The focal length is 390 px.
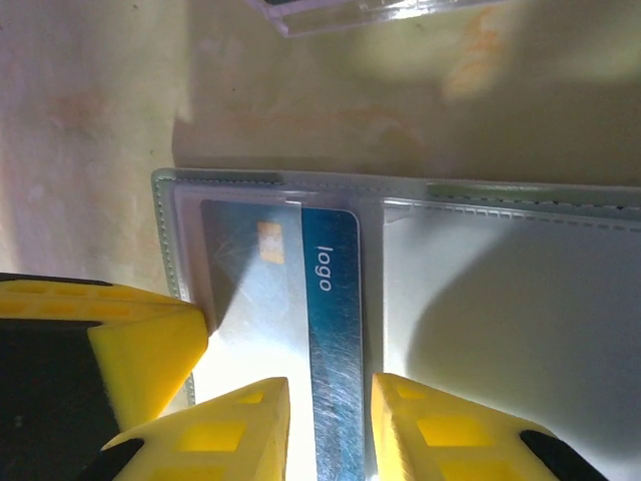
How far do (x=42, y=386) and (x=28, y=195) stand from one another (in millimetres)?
194

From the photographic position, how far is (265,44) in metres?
0.102

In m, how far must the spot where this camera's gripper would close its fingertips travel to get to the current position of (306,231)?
0.040

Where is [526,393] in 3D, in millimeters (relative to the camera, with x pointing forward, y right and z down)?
(85, 45, 33)

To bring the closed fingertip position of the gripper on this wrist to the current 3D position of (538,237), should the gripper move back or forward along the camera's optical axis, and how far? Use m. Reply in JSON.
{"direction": "back", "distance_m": 0.018}

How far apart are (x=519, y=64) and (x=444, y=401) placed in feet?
0.210

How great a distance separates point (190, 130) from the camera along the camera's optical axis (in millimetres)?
129

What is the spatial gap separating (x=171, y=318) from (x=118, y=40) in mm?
103

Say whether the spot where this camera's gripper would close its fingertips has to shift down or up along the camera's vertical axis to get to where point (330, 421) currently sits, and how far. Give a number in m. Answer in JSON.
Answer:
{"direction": "down", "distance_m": 0.018}

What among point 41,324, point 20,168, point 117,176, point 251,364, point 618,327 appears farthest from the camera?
point 20,168

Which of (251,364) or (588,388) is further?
(251,364)

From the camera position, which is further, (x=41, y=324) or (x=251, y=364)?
(x=251, y=364)

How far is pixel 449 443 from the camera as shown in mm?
72

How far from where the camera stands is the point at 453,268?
86 mm

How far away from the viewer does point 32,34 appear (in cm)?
17.7

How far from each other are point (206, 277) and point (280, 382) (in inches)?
2.24

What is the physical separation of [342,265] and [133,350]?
0.059 metres

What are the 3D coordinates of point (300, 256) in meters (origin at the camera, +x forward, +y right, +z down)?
(0.104, -0.006, 0.004)

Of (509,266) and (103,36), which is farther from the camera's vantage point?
(103,36)

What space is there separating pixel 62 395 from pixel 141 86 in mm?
103

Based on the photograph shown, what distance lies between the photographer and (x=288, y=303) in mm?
111

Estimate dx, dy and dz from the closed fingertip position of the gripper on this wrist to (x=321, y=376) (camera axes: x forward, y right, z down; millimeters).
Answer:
(21, -2, 3)

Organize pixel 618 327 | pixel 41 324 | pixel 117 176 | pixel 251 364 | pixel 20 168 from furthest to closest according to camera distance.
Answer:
1. pixel 20 168
2. pixel 117 176
3. pixel 251 364
4. pixel 41 324
5. pixel 618 327

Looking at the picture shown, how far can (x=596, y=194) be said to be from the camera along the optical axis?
0.223 feet

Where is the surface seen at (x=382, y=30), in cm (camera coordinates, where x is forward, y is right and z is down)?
(8.3, 1.3, -4.5)

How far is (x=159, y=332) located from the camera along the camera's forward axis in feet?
0.364

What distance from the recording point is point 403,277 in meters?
0.092
